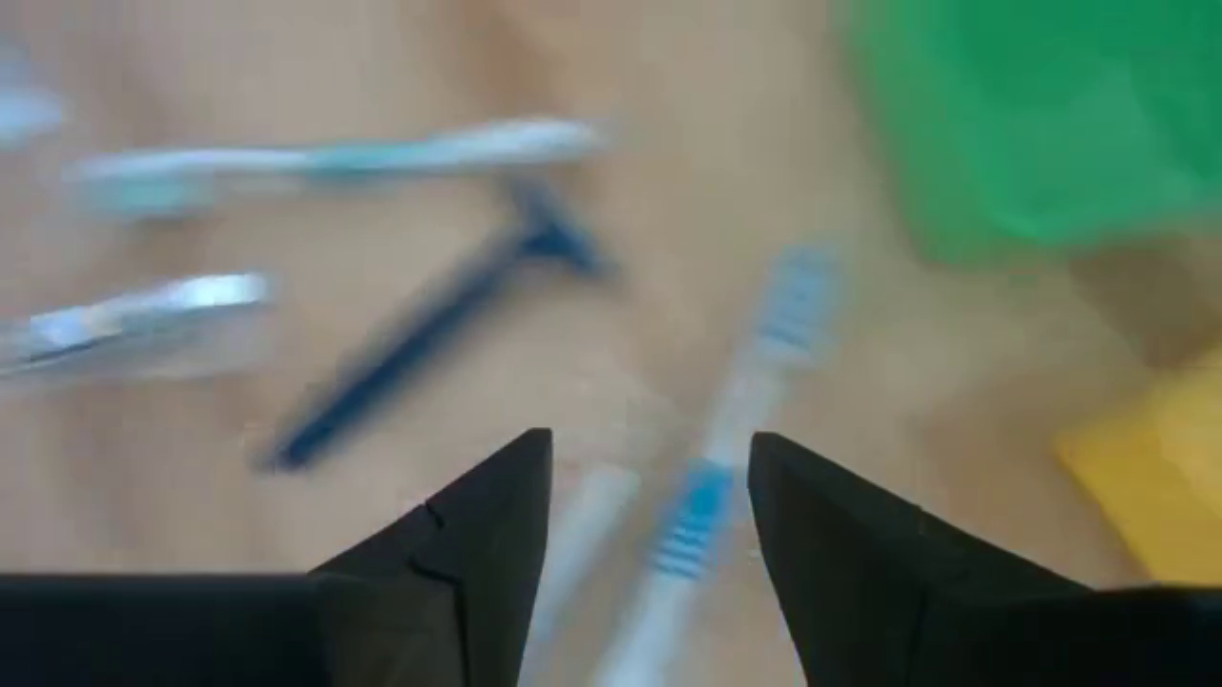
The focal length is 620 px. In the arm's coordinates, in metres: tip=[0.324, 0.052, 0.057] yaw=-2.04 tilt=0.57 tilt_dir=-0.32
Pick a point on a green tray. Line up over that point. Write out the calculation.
Green tray: at (1045, 98)
Going straight down, the gripper lands at: (665, 459)
Error right in the image ~ 0.118 m
Error up in the image ~ 0.109 m
Image right, in the arm's axes = (cos(yaw), sin(yaw)) = (cos(-2.04), sin(-2.04)) = (-0.452, -0.892)
Image up, in the arm's axes = (-sin(yaw), cos(yaw)) = (0.892, -0.452)
Move = error right * image right + error up * image up = 0.118 * (-0.452, -0.892) + 0.109 * (0.892, -0.452) = (0.044, -0.155) m
New position = tip + move = (0.324, 0.052) + (0.044, -0.155) = (0.368, -0.103) m
Distance to move = sqrt(0.044**2 + (-0.155)**2) = 0.161 m
Lined up to begin with (within 0.02 m)? 0.161 >= 0.02, so no
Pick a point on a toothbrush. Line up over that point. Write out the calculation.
Toothbrush: at (142, 184)
Going straight down, the gripper lands at: (665, 459)
Error right in the image ~ -0.162 m
Error up in the image ~ 0.086 m
Image right, in the arm's axes = (cos(yaw), sin(yaw)) = (cos(-2.04), sin(-2.04)) = (-0.452, -0.892)
Image up, in the arm's axes = (-sin(yaw), cos(yaw)) = (0.892, -0.452)
Move = error right * image right + error up * image up = -0.162 * (-0.452, -0.892) + 0.086 * (0.892, -0.452) = (0.150, 0.106) m
New position = tip + move = (0.324, 0.052) + (0.150, 0.106) = (0.474, 0.158) m
Distance to move = sqrt(0.150**2 + 0.106**2) = 0.184 m
Lined up to begin with (within 0.02 m)? 0.184 >= 0.02, so no
